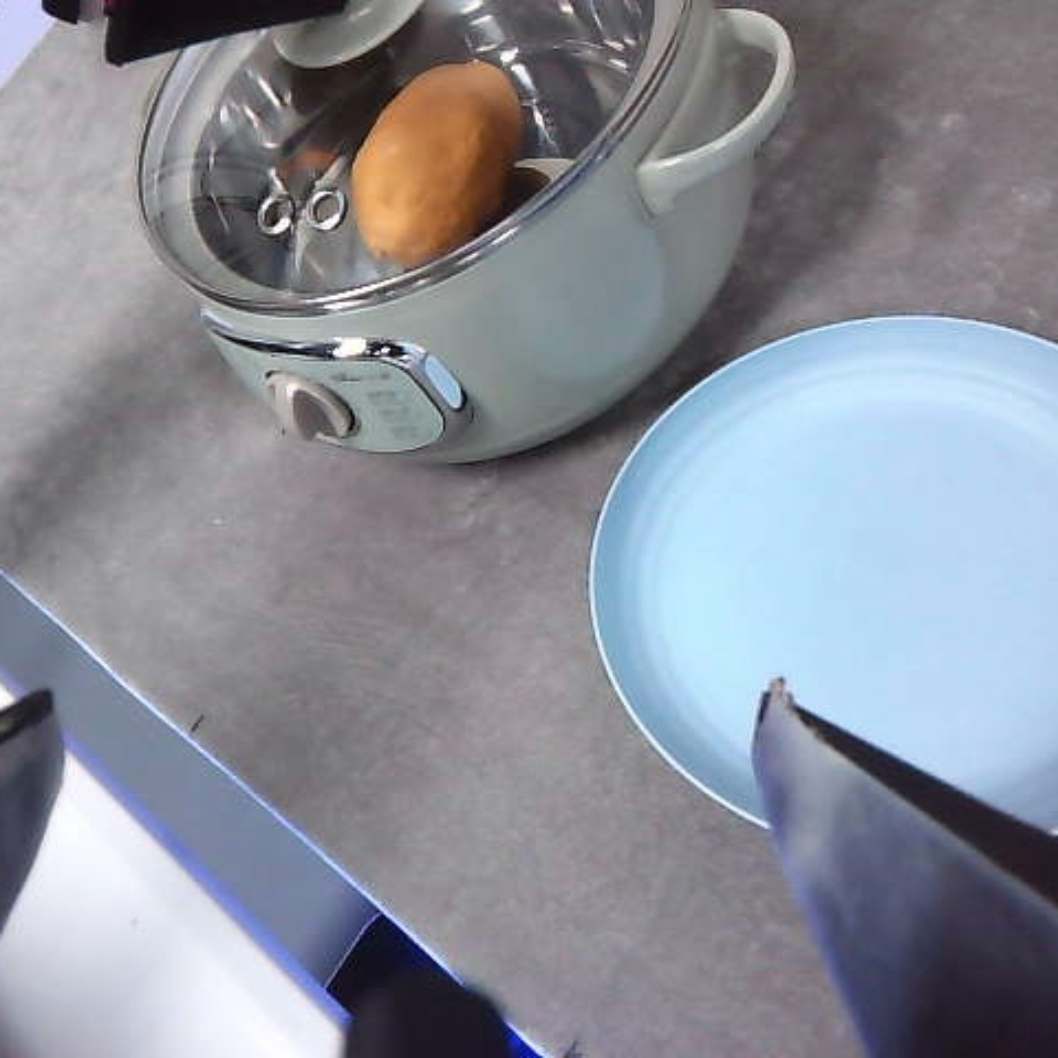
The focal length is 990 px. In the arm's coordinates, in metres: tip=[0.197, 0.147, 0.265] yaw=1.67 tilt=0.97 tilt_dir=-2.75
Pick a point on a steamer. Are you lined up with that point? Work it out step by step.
Steamer: pixel (527, 309)
Going straight down, the gripper lands at: (691, 966)
Error right in the picture ≈ -0.014 m
Error up in the picture ≈ 0.203 m
Picture right, in the arm's axes = (cos(yaw), sin(yaw)) = (cos(1.67), sin(1.67)) = (-0.099, 0.995)
Picture up, in the arm's axes = (-sin(yaw), cos(yaw)) = (-0.995, -0.099)
Move = error right × picture right + error up × picture up = -0.014 × (-0.099, 0.995) + 0.203 × (-0.995, -0.099) = (-0.201, -0.034) m
New position = tip + move = (0.197, 0.147) + (-0.201, -0.034) = (-0.004, 0.113) m
Length of the move = √((-0.201)² + (-0.034)²) = 0.204 m
Lined up (within 0.02 m)? 0.204 ≥ 0.02, so no
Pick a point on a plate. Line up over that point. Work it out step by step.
Plate: pixel (880, 554)
Going straight down, the gripper lands at: (691, 966)
Error right in the picture ≈ 0.089 m
Error up in the picture ≈ 0.134 m
Picture right, in the arm's axes = (cos(yaw), sin(yaw)) = (cos(1.67), sin(1.67)) = (-0.099, 0.995)
Picture up, in the arm's axes = (-sin(yaw), cos(yaw)) = (-0.995, -0.099)
Move = error right × picture right + error up × picture up = 0.089 × (-0.099, 0.995) + 0.134 × (-0.995, -0.099) = (-0.142, 0.075) m
New position = tip + move = (0.197, 0.147) + (-0.142, 0.075) = (0.055, 0.222) m
Length of the move = √((-0.142)² + 0.075²) = 0.161 m
Lined up to begin with (within 0.02 m)? 0.161 ≥ 0.02, so no
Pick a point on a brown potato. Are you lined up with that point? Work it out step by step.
Brown potato: pixel (439, 162)
Going straight down, the gripper lands at: (691, 966)
Error right in the picture ≈ -0.047 m
Error up in the picture ≈ 0.296 m
Picture right, in the arm's axes = (cos(yaw), sin(yaw)) = (cos(1.67), sin(1.67)) = (-0.099, 0.995)
Picture up, in the arm's axes = (-sin(yaw), cos(yaw)) = (-0.995, -0.099)
Move = error right × picture right + error up × picture up = -0.047 × (-0.099, 0.995) + 0.296 × (-0.995, -0.099) = (-0.290, -0.076) m
New position = tip + move = (0.197, 0.147) + (-0.290, -0.076) = (-0.093, 0.071) m
Length of the move = √((-0.290)² + (-0.076)²) = 0.300 m
Lined up (within 0.02 m)? 0.300 ≥ 0.02, so no
